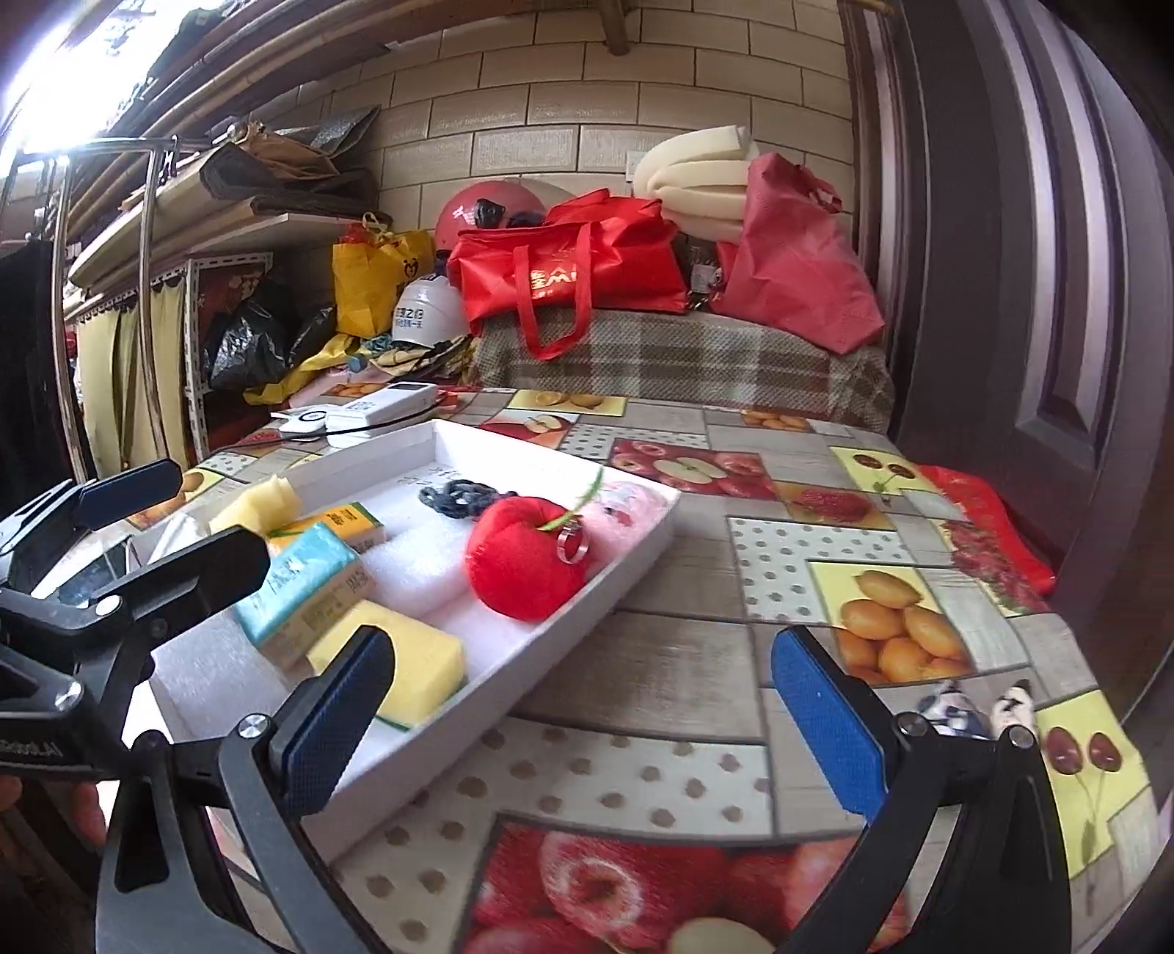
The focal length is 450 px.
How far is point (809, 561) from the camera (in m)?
0.295
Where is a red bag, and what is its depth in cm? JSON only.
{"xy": [605, 236], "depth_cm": 64.2}
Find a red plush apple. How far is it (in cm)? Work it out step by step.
Position in the image: (519, 577)
Edge pixels: (469, 581), (558, 544)
Apparent size = sqrt((558 - 469)^2 + (581 - 544)^2) = 96 px
Real size: about 4.9 cm
Distance from the camera = focal length * real size / apparent size = 450 * 4.9 / 96 = 23.0 cm
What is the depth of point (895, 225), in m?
0.577
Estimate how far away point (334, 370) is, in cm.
88.8
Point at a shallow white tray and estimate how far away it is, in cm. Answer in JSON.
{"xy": [425, 459], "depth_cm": 40.3}
